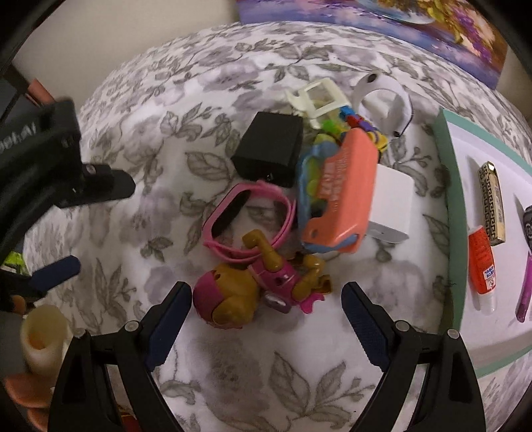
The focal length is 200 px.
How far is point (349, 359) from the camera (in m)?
0.108
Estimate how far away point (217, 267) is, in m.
0.116
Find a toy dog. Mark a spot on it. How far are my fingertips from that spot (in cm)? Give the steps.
Where the fingertips would meet: pixel (266, 284), depth: about 12.9 cm
Toy dog: pixel (253, 292), depth: about 10.8 cm
Ahead = object depth - fingertip depth = 10.8 - 12.9 = -2.1 cm
Right of the fingertips: about -0.8 cm
Down from the fingertips: about -0.1 cm
Distance = sqrt(ahead^2 + right^2 + down^2) = sqrt((-2.1)^2 + (-0.8)^2 + (-0.1)^2) = 2.2 cm
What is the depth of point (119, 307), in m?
0.147
